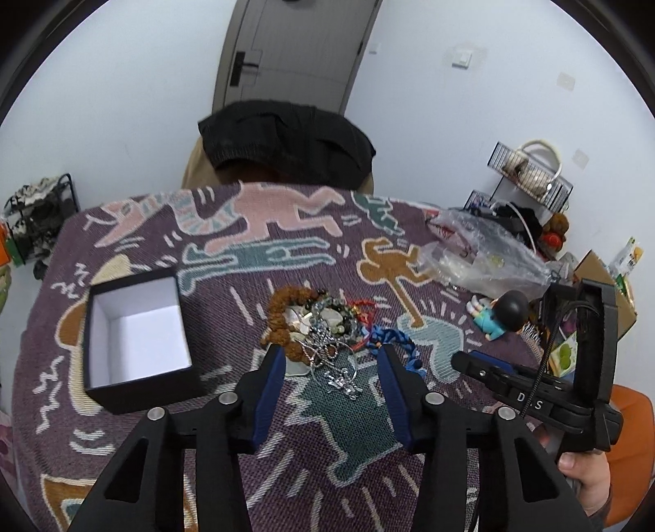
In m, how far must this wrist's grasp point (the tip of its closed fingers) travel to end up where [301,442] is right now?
0.12

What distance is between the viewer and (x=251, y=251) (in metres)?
0.34

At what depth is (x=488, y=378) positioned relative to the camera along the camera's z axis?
164 mm

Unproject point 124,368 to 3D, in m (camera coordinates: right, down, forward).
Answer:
(-0.203, 0.083, 0.177)

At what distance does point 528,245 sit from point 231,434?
74.1 cm

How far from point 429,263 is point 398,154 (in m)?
1.01

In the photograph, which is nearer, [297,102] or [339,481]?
[339,481]

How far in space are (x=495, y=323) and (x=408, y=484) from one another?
27.1 cm

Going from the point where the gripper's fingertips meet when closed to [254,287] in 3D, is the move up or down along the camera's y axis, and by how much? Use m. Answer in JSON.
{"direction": "up", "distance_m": 0.032}

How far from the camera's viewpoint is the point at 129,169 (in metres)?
1.09

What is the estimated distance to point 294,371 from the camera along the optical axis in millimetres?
235

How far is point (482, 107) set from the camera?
2.185 feet

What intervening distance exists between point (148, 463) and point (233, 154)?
22.54 inches

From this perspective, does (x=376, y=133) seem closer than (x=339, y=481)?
No

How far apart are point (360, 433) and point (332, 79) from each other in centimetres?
181.1

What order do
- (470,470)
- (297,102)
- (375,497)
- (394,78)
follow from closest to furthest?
(375,497) → (470,470) → (394,78) → (297,102)

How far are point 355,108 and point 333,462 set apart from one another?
1.76m

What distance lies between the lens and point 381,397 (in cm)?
23.9

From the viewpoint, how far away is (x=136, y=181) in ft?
3.83

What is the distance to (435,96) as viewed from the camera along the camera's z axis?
2.748 ft

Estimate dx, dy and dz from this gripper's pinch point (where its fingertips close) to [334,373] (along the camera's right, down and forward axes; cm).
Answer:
(0.5, 5.5, 11.5)

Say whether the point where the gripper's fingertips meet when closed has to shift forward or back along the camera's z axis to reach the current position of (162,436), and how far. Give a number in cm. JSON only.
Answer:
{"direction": "back", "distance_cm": 7.6}

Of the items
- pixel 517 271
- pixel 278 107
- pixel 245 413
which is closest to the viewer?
pixel 245 413

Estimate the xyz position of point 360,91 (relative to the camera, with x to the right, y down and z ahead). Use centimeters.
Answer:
(19.6, -125.2, 127.0)

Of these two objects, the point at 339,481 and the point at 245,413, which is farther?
the point at 339,481

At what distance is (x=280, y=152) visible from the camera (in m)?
0.56

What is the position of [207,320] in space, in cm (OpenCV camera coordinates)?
(-13.2, 3.9, 24.9)
